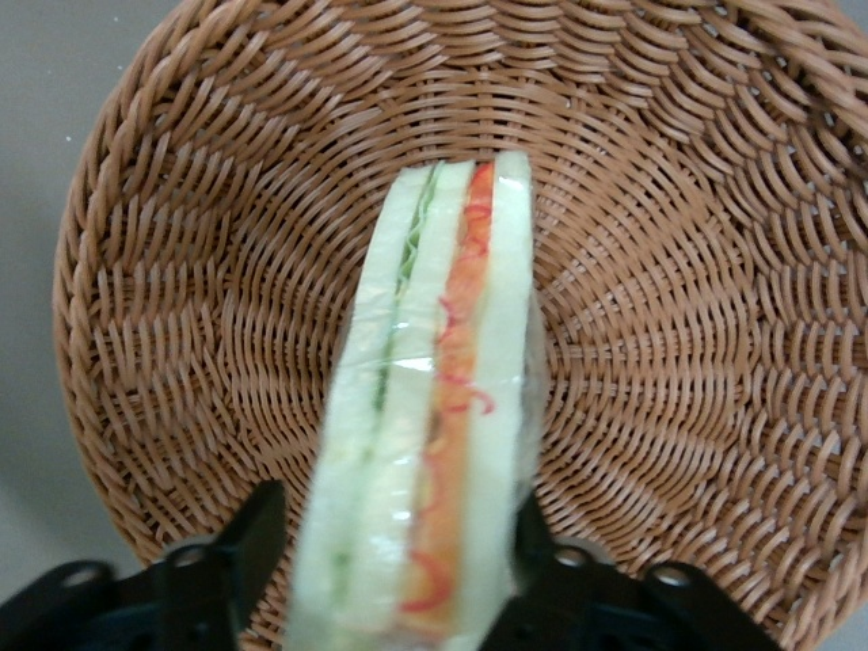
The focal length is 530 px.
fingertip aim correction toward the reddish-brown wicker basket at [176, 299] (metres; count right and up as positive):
-0.09, 0.06
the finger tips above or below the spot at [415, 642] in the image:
above
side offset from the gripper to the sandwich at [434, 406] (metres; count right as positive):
0.01
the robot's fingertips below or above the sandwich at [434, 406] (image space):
below
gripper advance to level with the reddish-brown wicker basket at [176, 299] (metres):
0.06
